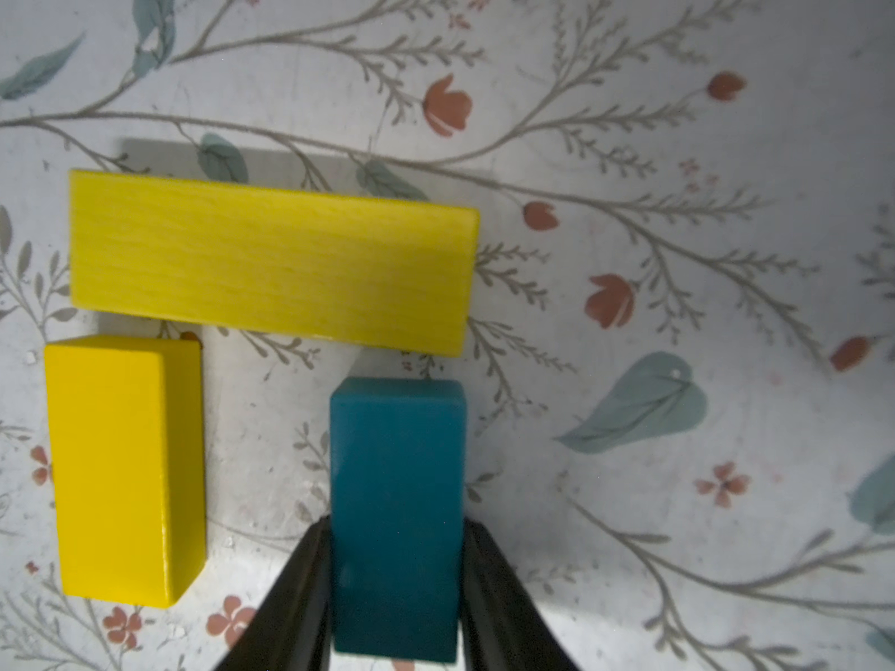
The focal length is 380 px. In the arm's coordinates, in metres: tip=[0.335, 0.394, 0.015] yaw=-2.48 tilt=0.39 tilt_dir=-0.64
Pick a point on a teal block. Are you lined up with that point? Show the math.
Teal block: at (399, 465)
Where the gripper would land: (404, 543)
Offset right in the picture ≈ 0.000 m
Offset up in the picture ≈ 0.025 m
Picture right, in the arm's axes = (cos(yaw), sin(yaw)) = (cos(-2.48), sin(-2.48)) = (-0.789, -0.614)
Picture up, in the arm's axes = (-sin(yaw), cos(yaw)) = (0.614, -0.789)
Move = offset right × picture right + offset up × picture up = 0.000 × (-0.789, -0.614) + 0.025 × (0.614, -0.789) = (0.015, -0.020) m
Goal = tip + move = (0.335, 0.394) + (0.015, -0.020) = (0.350, 0.374) m
Distance to move = √(0.015² + (-0.020)²) = 0.025 m
Lined up (within 0.02 m)? 0.025 ≥ 0.02, so no
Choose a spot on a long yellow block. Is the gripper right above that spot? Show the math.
Long yellow block: at (270, 261)
Where the gripper would land: (404, 543)
Offset right in the picture ≈ -0.027 m
Offset up in the picture ≈ 0.066 m
Picture right, in the arm's axes = (cos(yaw), sin(yaw)) = (cos(-2.48), sin(-2.48)) = (-0.789, -0.614)
Picture up, in the arm's axes = (-sin(yaw), cos(yaw)) = (0.614, -0.789)
Move = offset right × picture right + offset up × picture up = -0.027 × (-0.789, -0.614) + 0.066 × (0.614, -0.789) = (0.062, -0.035) m
Goal = tip + move = (0.335, 0.394) + (0.062, -0.035) = (0.397, 0.359) m
Distance to move = √(0.062² + (-0.035)²) = 0.071 m
Lined up (within 0.02 m)? 0.071 ≥ 0.02, so no
